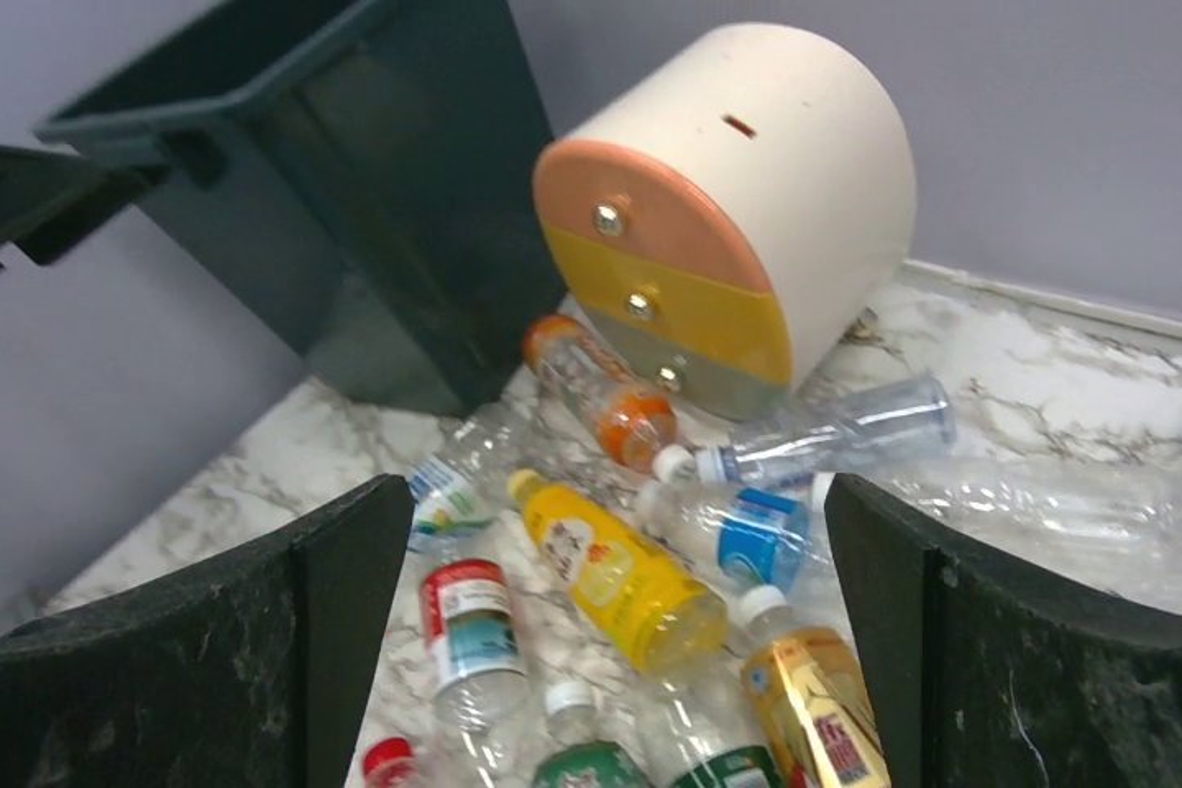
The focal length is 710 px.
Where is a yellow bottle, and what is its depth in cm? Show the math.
Pixel: (654, 608)
Opposite edges: (578, 607), (639, 533)
Size in the image = √((639 - 578)² + (607 - 533)²) = 96 px
True size ≈ 6.2 cm
Depth = focal length · true size / size in the image = 710 · 6.2 / 96 = 45.9 cm
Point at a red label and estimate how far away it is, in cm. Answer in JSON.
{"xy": [465, 570], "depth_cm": 50.1}
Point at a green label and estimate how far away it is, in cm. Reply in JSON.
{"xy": [586, 759], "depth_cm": 38.8}
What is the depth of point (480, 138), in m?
0.60
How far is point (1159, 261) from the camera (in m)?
0.51
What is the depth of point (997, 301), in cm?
59.5
